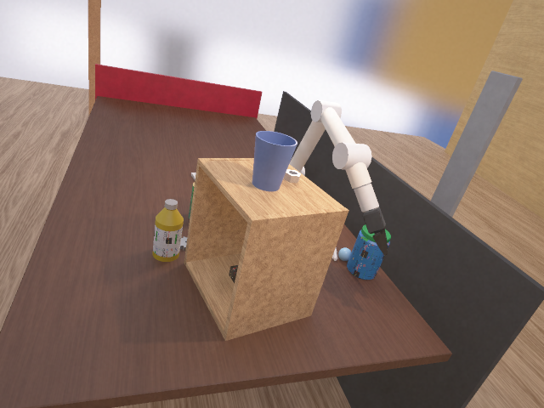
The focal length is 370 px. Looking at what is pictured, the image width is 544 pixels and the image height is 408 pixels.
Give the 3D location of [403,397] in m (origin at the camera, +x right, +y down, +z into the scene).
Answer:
(0.438, 0.645, 1.222)

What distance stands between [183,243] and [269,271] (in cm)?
36.9

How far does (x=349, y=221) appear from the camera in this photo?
1.572 meters

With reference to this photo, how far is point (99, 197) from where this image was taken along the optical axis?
112.8 centimetres

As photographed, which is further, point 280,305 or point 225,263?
point 225,263

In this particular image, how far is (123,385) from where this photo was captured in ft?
2.046

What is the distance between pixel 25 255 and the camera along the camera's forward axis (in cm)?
185.6

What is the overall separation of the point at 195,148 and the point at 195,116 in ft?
1.734

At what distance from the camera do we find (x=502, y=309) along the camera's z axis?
0.913m

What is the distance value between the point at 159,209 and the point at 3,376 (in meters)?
0.613

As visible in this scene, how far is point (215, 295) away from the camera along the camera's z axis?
0.845 meters

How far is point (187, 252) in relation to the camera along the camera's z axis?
0.912m

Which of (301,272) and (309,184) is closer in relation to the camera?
(301,272)

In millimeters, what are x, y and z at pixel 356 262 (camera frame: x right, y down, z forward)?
(239, 164, 1034)

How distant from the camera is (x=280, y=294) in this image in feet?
2.521

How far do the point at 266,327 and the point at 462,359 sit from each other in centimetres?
60.2

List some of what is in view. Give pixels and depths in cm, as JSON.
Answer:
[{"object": "bottle", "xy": [167, 232], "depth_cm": 88.9}, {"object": "cup", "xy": [271, 159], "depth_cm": 69.7}, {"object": "jar", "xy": [365, 256], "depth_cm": 101.0}]
